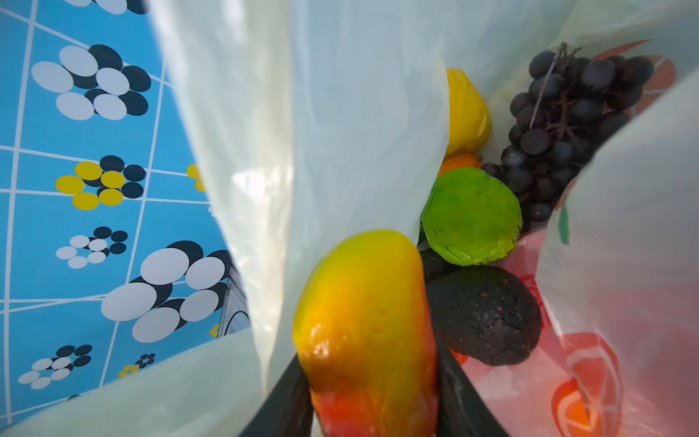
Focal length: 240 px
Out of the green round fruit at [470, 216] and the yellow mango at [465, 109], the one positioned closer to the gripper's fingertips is the green round fruit.
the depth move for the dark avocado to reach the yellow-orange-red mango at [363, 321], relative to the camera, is closer
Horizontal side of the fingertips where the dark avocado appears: right
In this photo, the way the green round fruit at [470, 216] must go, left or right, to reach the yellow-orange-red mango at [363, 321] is left.
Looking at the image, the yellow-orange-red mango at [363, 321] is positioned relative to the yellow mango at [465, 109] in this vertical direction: down.
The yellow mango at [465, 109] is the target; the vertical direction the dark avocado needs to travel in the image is up.
